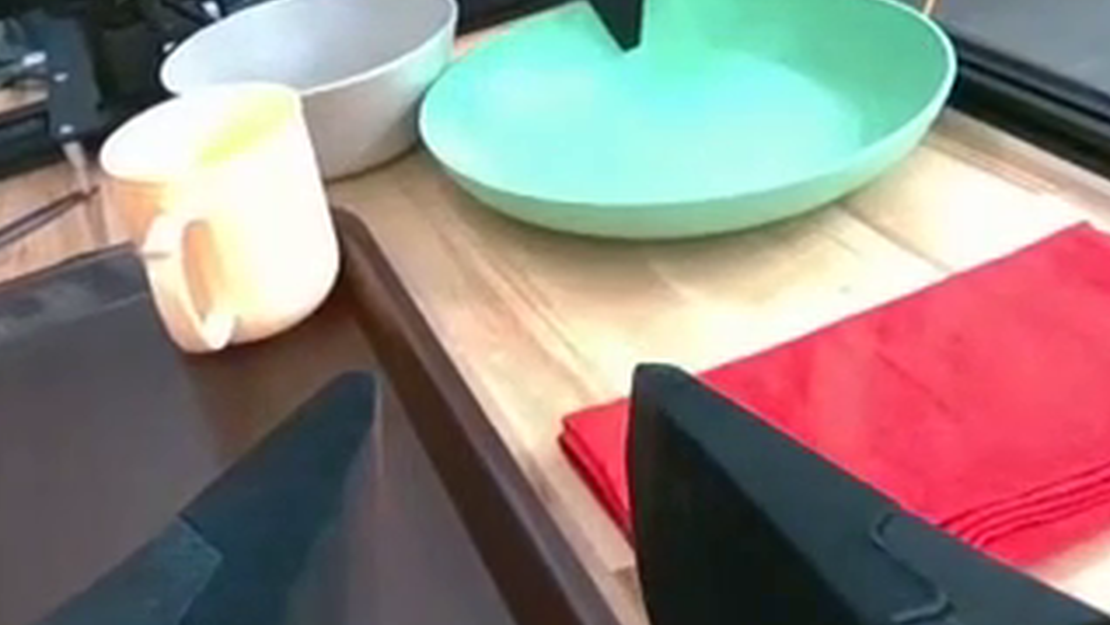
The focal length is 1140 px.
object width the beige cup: 7.9 cm
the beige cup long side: 11.2 cm
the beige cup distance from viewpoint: 45.3 cm
